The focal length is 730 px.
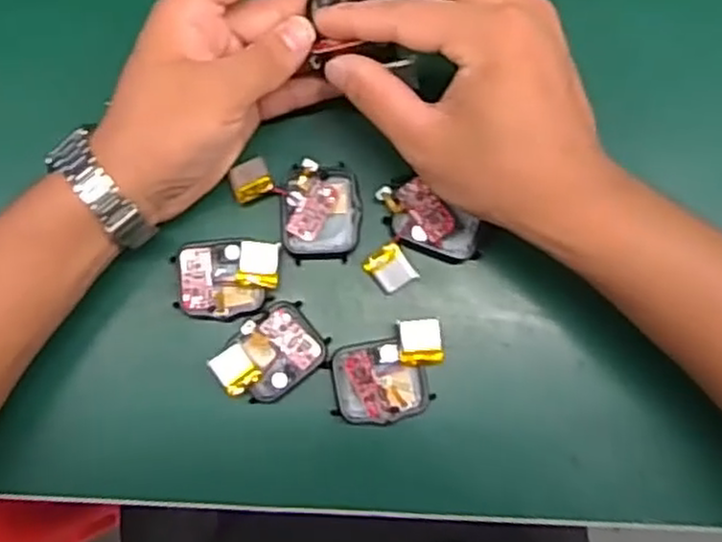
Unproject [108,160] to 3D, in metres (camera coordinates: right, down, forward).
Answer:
(-0.107, -0.047, 0.300)

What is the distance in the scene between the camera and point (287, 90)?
35.1 centimetres

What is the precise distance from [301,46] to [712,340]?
209mm

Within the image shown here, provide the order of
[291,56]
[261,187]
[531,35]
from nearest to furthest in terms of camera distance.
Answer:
[531,35] < [291,56] < [261,187]

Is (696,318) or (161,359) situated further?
(161,359)

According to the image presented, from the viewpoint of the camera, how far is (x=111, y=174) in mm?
300

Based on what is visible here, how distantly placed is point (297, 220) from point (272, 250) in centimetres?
2.0

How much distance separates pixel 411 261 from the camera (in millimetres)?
357

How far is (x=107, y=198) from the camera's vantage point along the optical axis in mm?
302

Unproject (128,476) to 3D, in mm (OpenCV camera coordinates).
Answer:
(-119, 105, 359)

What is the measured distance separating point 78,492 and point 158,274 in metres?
0.119

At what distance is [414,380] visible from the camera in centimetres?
35.6

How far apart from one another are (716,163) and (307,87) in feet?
0.773

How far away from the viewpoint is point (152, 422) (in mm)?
361

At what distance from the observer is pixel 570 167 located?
0.297 m

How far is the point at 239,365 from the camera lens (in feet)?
1.123

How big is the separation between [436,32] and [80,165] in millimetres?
157

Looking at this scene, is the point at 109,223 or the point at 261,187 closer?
the point at 109,223

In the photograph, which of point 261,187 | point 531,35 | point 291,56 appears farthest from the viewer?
point 261,187

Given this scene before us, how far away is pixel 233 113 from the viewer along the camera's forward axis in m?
0.305

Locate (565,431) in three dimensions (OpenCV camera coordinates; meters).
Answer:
(0.096, 0.077, 0.362)

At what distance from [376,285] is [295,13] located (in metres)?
0.131

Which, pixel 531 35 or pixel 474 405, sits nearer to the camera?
pixel 531 35
